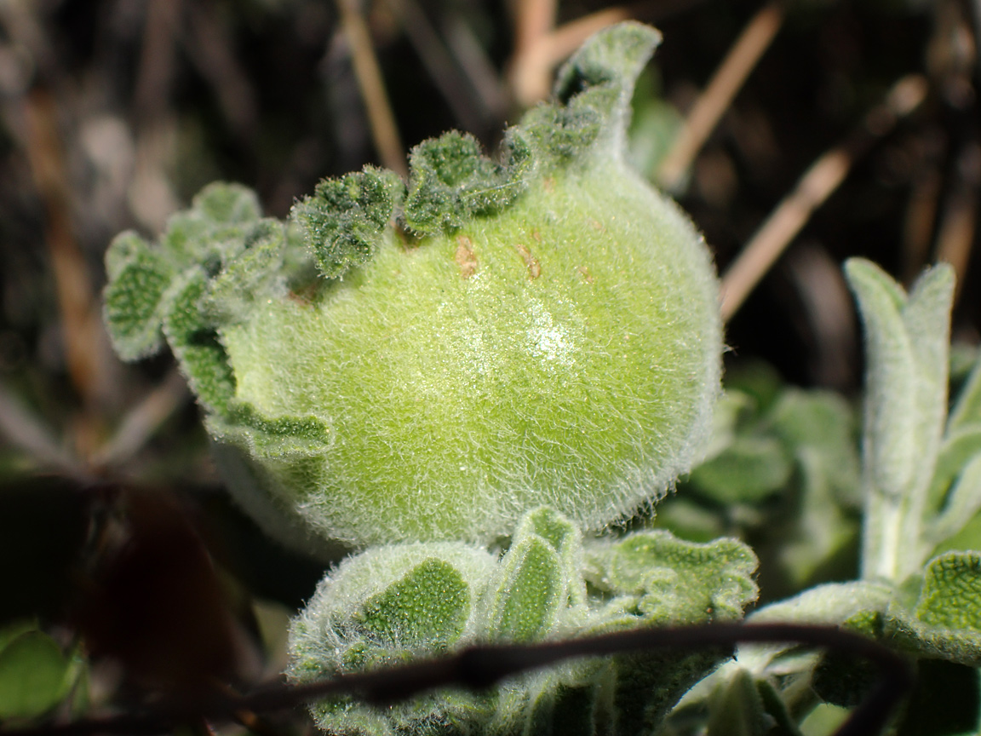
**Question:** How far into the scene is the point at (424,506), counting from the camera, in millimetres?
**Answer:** I'd say 54 mm.

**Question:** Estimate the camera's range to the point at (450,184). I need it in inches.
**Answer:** The point at (450,184) sits about 2.1 in away.

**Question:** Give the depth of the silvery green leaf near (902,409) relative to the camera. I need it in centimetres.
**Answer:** Looks like 6.2 cm.

